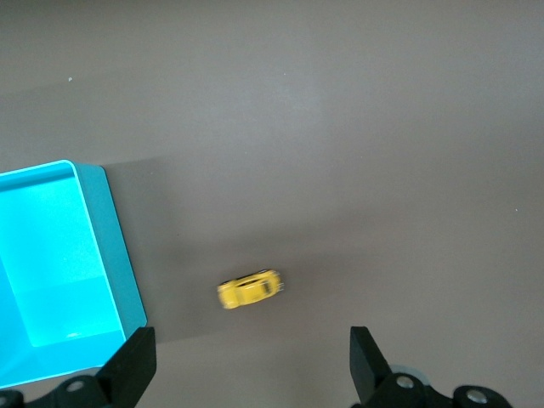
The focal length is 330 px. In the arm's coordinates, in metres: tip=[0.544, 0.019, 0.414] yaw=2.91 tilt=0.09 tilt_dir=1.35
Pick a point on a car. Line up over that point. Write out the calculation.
Car: pixel (248, 289)
Going straight down, the gripper lands at: (268, 202)
Offset right in the image ≈ -0.037 m
Offset up in the image ≈ -0.144 m
Image right, in the arm's axes = (cos(yaw), sin(yaw)) = (cos(2.91), sin(2.91)) = (-0.973, 0.230)
Image up, in the arm's axes = (-sin(yaw), cos(yaw)) = (-0.230, -0.973)
Move = offset right · image right + offset up · image up = -0.037 · (-0.973, 0.230) + (-0.144) · (-0.230, -0.973) = (0.069, 0.132) m
Target = tip + move = (0.544, 0.019) + (0.069, 0.132) = (0.613, 0.151) m
Length of the move = √(0.069² + 0.132²) = 0.149 m
Lined up already (within 0.02 m)? 0.149 ≥ 0.02, so no
